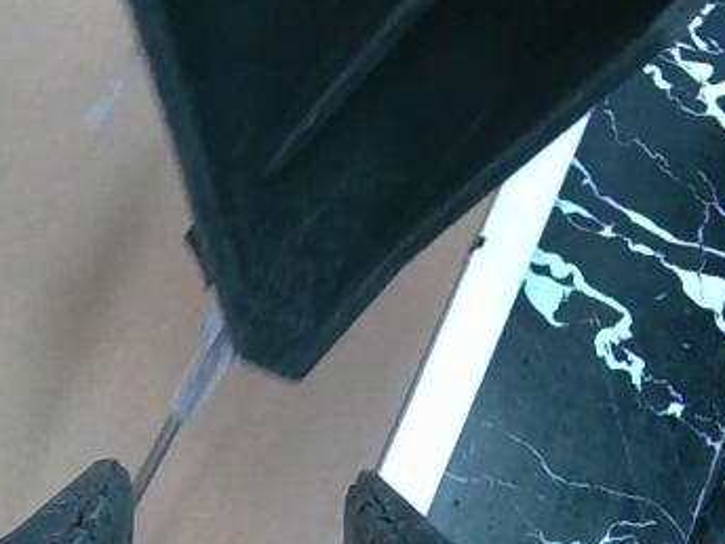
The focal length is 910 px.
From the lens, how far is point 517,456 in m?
0.302

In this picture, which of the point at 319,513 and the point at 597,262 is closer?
the point at 319,513

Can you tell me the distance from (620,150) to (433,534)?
0.261 metres

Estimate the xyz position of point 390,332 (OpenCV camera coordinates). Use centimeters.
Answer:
(0.8, 1.9, 27.9)

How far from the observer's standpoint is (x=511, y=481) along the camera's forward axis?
0.299 m

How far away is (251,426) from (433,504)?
6.9 cm

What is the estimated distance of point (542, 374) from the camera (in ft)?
1.027

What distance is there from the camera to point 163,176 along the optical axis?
27.2 centimetres

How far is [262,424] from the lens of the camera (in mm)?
260

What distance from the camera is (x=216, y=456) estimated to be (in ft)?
0.832

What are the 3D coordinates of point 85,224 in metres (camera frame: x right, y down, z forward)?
(-0.081, -0.014, 0.262)

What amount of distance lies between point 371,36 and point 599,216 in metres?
0.242

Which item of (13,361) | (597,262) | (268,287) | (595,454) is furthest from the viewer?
(597,262)

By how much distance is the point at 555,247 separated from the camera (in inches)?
12.89

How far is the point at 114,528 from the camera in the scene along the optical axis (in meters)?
0.118

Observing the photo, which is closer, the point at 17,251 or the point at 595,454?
the point at 17,251

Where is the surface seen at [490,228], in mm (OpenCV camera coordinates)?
(39, -13, 295)

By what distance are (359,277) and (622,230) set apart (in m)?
0.226

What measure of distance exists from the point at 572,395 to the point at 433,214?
0.675ft

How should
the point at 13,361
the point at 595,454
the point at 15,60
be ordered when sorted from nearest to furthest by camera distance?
the point at 13,361 < the point at 15,60 < the point at 595,454

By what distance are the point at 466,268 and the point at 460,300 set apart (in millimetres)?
10

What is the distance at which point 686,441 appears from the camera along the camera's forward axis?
0.322 meters
